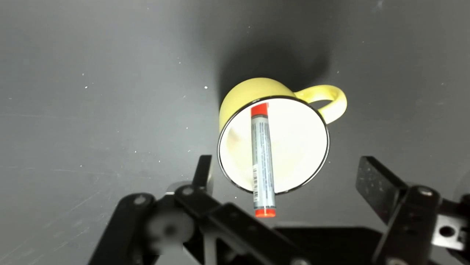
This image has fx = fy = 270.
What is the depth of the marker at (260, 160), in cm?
24.3
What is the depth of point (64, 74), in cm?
26.9
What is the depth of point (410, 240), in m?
0.079
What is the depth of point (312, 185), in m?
0.362
